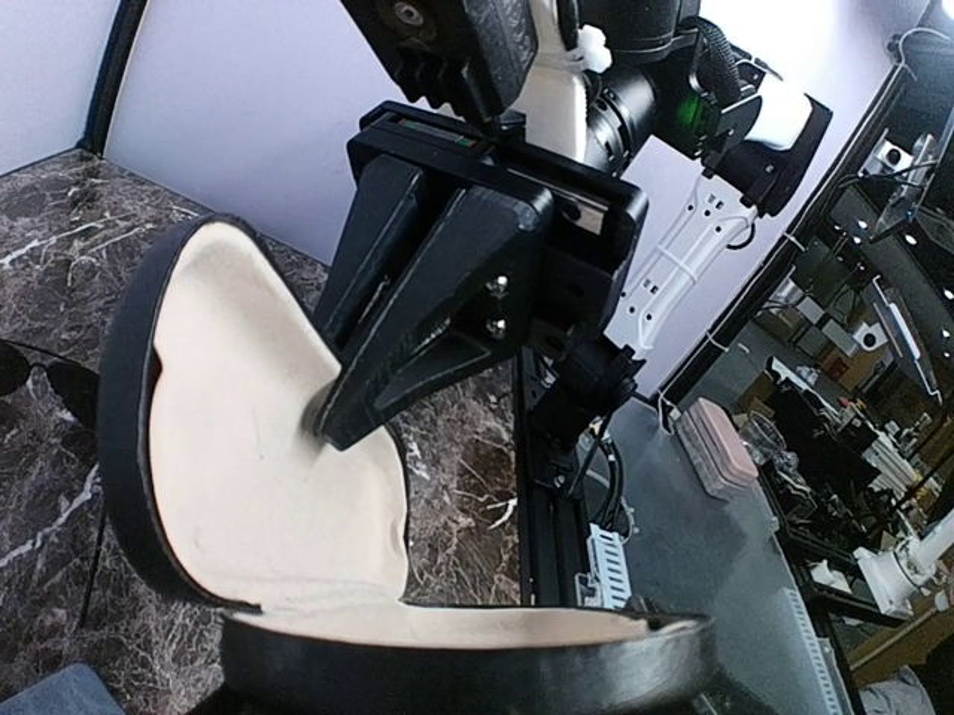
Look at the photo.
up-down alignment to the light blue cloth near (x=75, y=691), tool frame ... 12 centimeters down
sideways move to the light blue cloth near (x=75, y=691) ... 18 centimeters to the left
